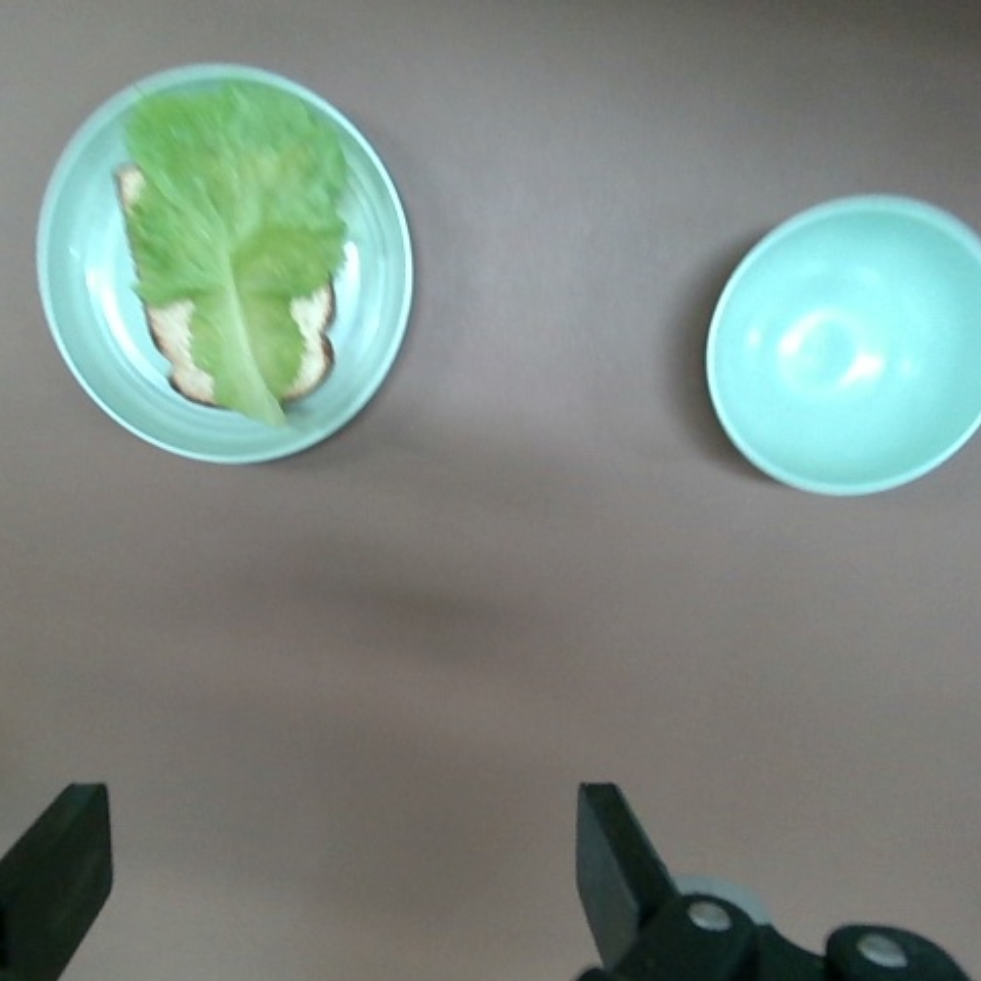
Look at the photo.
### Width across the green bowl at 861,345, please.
The green bowl at 861,345: about 13.7 centimeters.

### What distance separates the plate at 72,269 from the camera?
Roughly 42.9 centimeters.

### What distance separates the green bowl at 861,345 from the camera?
Estimated at 40.4 centimeters.

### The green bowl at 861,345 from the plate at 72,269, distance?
Around 41.7 centimeters.

